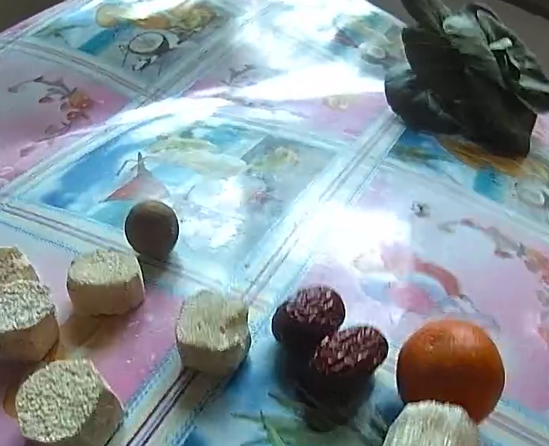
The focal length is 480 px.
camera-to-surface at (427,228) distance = 23 centimeters
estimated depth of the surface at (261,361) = 15 centimeters
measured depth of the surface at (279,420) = 14 centimeters
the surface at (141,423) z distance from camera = 13 centimeters
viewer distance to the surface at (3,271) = 16 centimeters
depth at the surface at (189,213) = 22 centimeters
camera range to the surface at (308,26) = 43 centimeters
